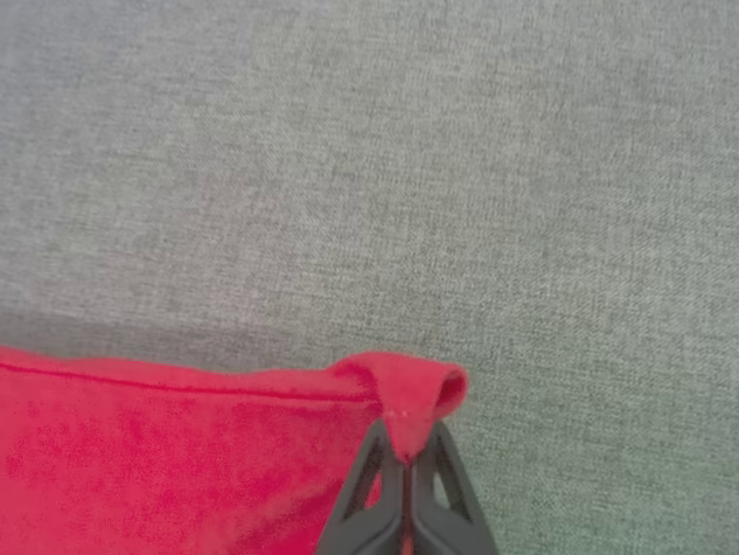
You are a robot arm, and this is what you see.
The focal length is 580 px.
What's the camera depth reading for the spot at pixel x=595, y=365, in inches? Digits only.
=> 5.5
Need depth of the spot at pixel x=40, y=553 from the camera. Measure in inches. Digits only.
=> 5.2
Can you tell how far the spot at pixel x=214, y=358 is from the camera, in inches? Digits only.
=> 5.9
